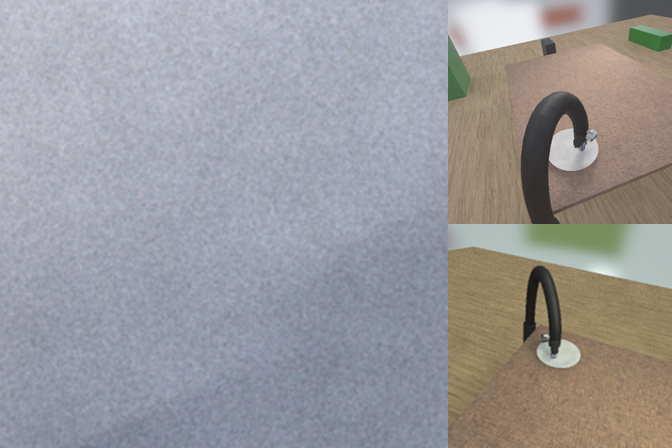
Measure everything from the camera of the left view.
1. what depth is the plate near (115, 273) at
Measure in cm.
12.3
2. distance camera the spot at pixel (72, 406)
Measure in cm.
12.5
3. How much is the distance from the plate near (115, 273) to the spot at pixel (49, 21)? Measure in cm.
3.0
